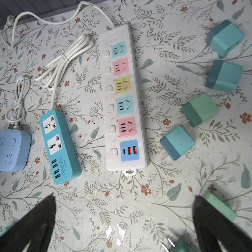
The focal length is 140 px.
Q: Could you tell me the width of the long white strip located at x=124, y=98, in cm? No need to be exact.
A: ~8 centimeters
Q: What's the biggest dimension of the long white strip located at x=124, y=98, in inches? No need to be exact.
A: ~12 inches
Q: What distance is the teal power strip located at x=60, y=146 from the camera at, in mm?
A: ~313 millimeters
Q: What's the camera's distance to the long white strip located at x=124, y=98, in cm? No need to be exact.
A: ~28 centimeters
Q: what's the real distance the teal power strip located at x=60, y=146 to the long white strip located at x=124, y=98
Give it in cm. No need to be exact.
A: ~17 centimeters
